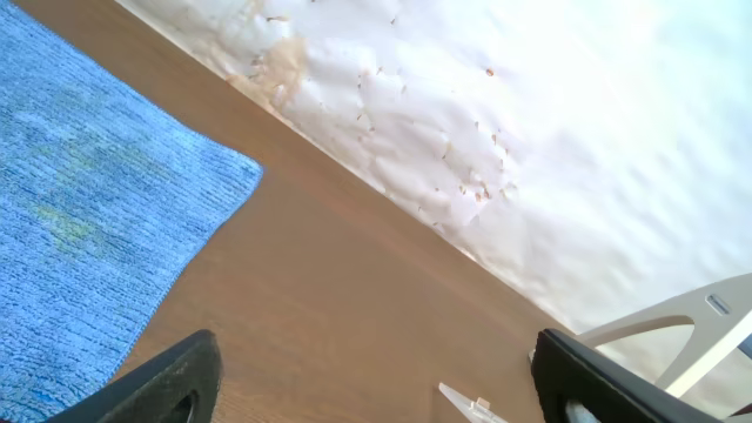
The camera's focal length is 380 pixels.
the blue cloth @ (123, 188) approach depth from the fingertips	7.6 inches.
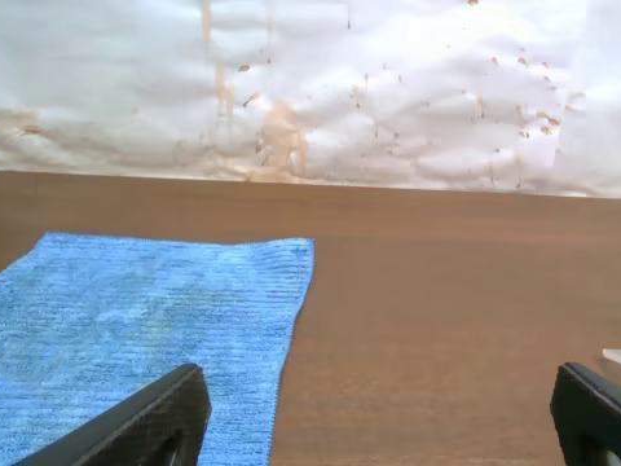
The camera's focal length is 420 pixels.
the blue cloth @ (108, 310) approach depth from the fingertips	8.1 inches.
